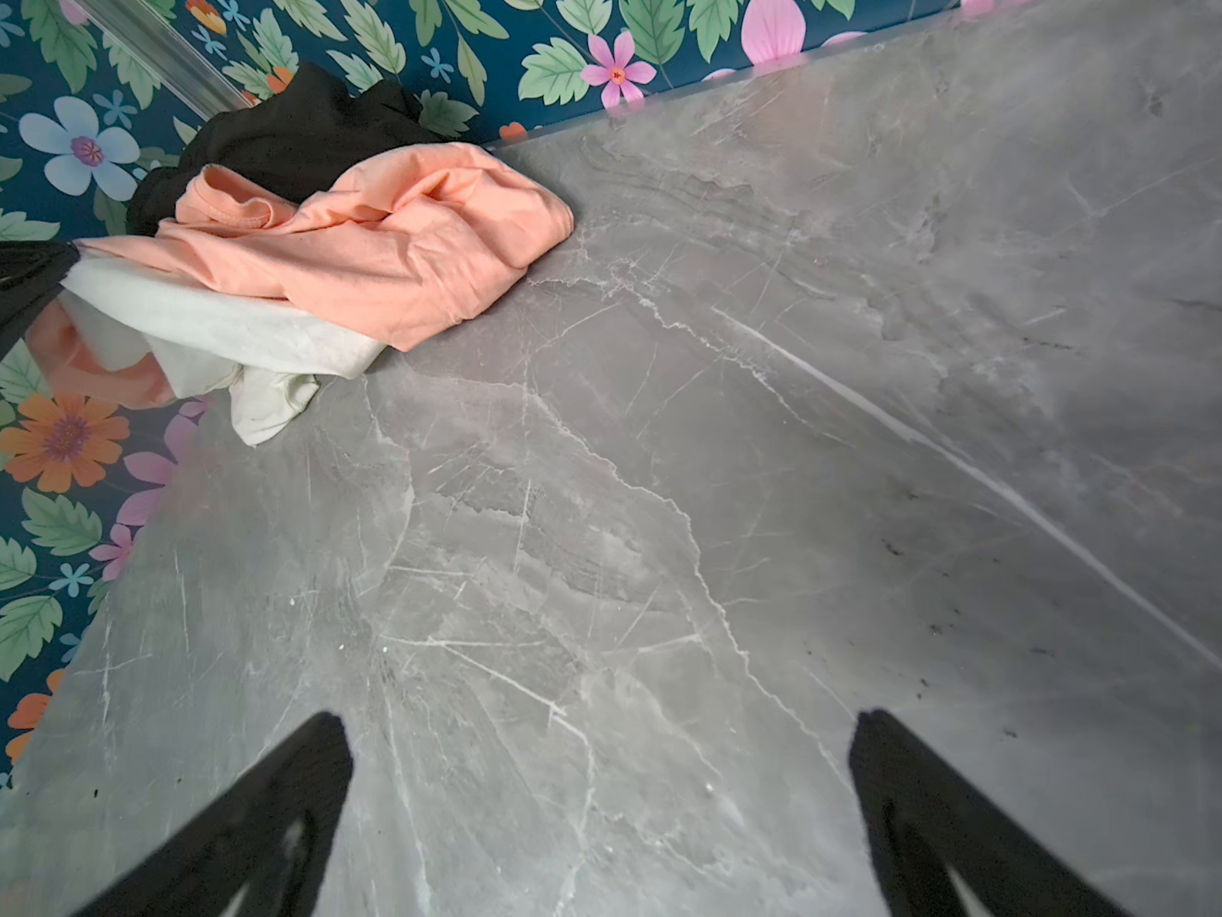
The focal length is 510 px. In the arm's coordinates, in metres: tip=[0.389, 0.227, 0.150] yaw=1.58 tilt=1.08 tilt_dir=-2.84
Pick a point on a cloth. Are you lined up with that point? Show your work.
Cloth: at (210, 325)
Where the gripper would land if lowered vertically: (757, 752)
Offset right in the image ≈ -0.313 m
Offset up in the image ≈ 0.249 m
Image right, in the arm's axes = (cos(yaw), sin(yaw)) = (cos(1.58), sin(1.58)) = (-0.009, 1.000)
Image up, in the arm's axes = (-sin(yaw), cos(yaw)) = (-1.000, -0.009)
Move = offset right · image right + offset up · image up = -0.313 · (-0.009, 1.000) + 0.249 · (-1.000, -0.009) = (-0.246, -0.315) m
Goal = tip + move = (0.389, 0.227) + (-0.246, -0.315) = (0.143, -0.088) m
Length of the move = √((-0.246)² + (-0.315)²) = 0.400 m
Lined up (within 0.02 m)? 0.400 ≥ 0.02, so no
